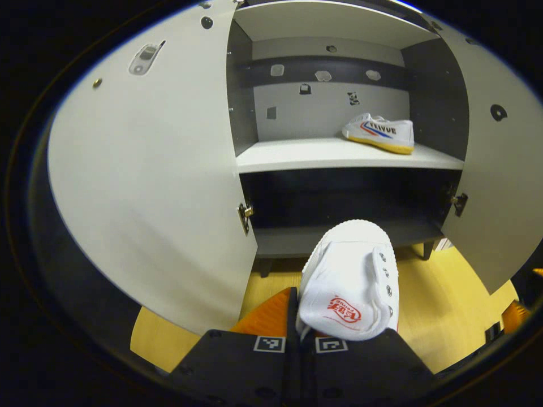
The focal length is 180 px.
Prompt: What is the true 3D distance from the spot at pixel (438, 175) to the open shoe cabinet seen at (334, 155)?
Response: Around 30.5 cm

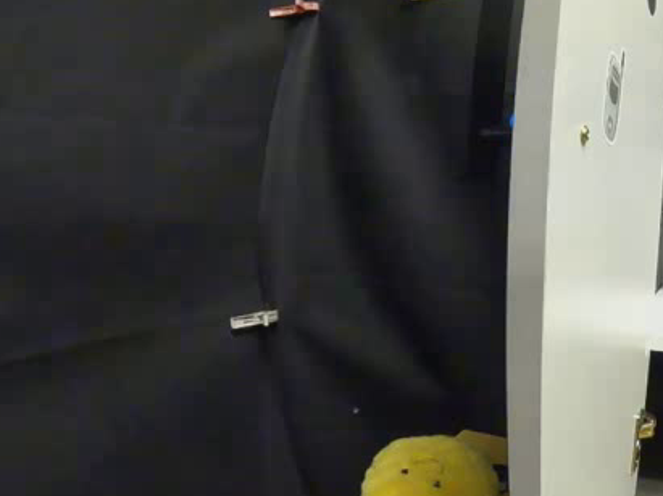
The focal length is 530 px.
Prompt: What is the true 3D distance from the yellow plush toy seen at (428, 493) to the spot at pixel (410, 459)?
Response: Around 5.3 cm

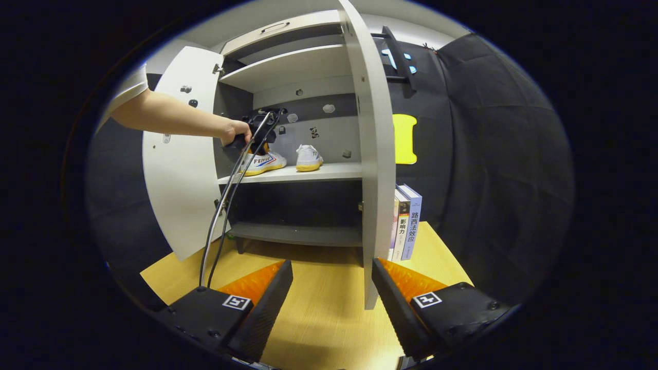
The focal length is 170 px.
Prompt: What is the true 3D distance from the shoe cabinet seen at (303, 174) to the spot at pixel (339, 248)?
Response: Around 35.3 cm

